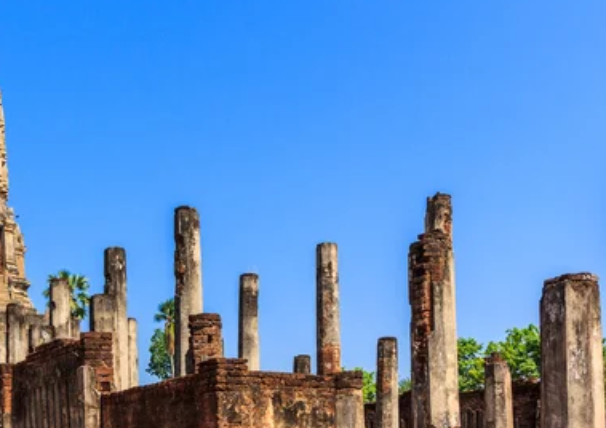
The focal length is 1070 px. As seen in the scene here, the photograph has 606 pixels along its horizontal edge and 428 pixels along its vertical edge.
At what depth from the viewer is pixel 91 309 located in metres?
18.4

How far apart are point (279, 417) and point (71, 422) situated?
406cm

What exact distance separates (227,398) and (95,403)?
344 centimetres

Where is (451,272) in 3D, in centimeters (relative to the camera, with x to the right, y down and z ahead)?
(244, 96, 1766)

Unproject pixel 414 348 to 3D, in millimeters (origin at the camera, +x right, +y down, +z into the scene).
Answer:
(1843, 2230, 17664)

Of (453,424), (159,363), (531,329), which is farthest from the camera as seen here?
(159,363)

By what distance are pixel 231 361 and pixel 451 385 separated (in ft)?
19.4

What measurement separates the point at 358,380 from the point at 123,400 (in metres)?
3.24

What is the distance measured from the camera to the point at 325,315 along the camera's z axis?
64.0ft

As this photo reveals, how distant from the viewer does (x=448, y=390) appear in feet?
56.5

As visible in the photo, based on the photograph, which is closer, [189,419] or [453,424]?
[189,419]

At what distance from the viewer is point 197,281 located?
752 inches

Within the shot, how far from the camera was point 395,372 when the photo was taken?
66.4ft

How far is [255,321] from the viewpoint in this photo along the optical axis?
20.4 m

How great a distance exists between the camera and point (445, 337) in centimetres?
1738

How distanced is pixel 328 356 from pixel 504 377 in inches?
132

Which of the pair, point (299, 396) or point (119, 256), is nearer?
point (299, 396)

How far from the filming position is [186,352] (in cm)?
1881

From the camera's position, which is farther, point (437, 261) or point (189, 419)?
point (437, 261)

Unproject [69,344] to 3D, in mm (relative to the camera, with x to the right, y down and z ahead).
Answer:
(-3483, 1945, 15760)

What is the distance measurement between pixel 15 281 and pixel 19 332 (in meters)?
14.0

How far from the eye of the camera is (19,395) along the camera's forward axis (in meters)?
17.9

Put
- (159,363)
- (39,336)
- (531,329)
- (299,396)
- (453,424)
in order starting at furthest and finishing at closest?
(159,363)
(531,329)
(39,336)
(453,424)
(299,396)
